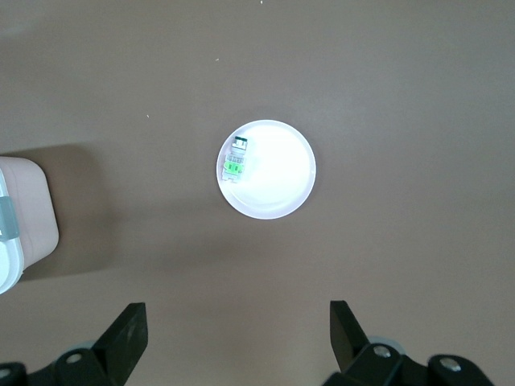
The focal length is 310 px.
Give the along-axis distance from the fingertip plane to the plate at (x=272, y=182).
Looks like 43.8 cm.

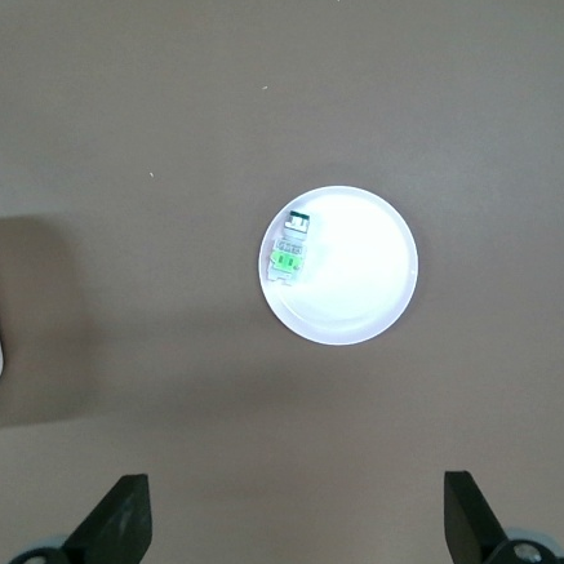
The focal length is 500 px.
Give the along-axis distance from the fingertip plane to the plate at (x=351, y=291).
Looks like 43.8 cm.

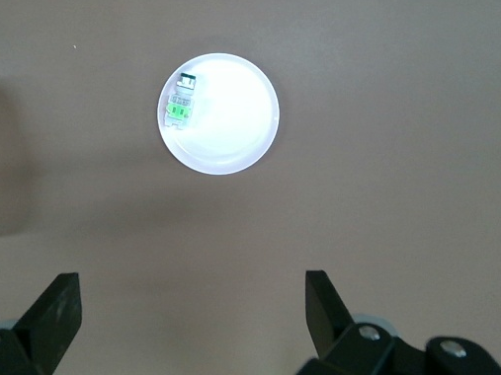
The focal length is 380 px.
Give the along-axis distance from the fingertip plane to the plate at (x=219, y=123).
Looks like 44.0 cm.

